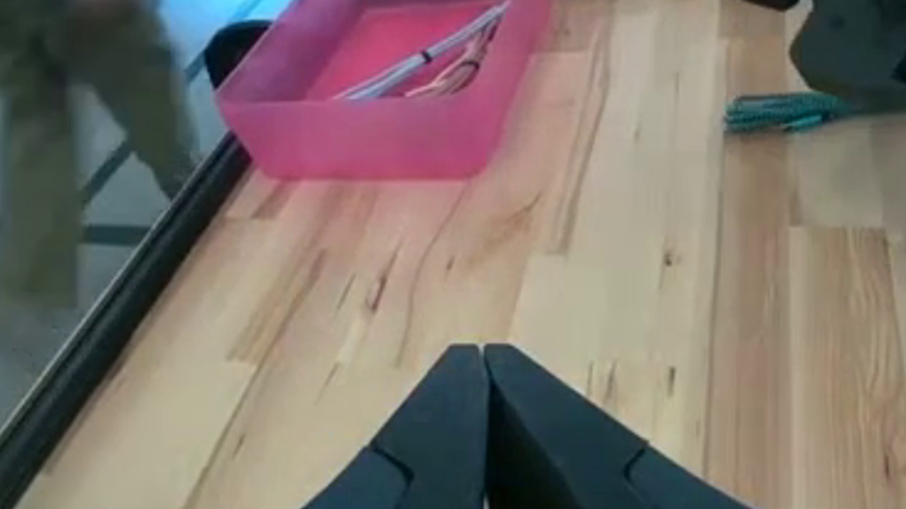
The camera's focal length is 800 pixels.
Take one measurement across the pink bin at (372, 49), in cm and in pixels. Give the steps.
True span: about 20.5 cm
Endpoints: (255, 49), (534, 49)
Apparent span = 534 - 255 = 279 px
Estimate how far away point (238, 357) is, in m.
0.45
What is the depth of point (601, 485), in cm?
6.7
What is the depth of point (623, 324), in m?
0.40
